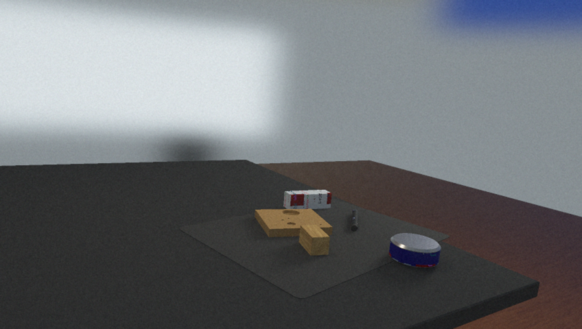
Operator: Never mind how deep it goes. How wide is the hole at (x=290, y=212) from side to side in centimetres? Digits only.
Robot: 4
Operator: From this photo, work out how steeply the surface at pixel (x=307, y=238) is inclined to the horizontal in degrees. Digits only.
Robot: 89
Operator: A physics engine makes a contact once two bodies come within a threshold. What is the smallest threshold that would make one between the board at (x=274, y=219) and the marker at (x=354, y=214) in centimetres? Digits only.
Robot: 5
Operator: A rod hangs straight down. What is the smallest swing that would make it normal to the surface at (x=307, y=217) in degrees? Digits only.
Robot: 0
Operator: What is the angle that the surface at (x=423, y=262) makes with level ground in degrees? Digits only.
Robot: 90
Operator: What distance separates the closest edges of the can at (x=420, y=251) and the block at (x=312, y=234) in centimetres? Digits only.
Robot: 11
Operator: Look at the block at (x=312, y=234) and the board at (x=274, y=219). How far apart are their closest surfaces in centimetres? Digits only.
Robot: 3
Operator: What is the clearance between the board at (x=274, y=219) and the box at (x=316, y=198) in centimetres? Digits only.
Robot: 4
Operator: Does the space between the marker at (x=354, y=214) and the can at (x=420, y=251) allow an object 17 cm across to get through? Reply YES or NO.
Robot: NO
